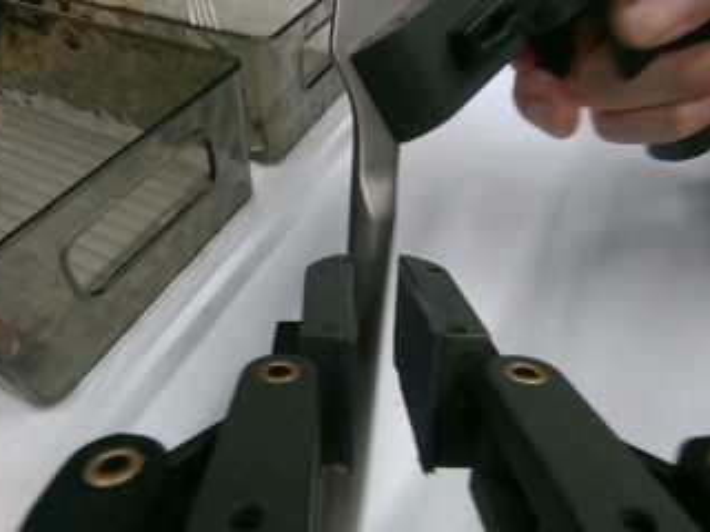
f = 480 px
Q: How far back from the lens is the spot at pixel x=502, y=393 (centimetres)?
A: 6.3
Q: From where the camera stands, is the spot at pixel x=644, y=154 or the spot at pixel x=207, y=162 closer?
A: spot at pixel x=207, y=162
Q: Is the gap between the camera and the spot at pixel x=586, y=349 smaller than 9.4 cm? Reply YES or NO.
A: NO
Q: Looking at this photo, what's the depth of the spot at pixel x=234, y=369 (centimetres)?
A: 19.8
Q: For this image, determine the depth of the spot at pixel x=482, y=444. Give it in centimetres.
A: 7.1
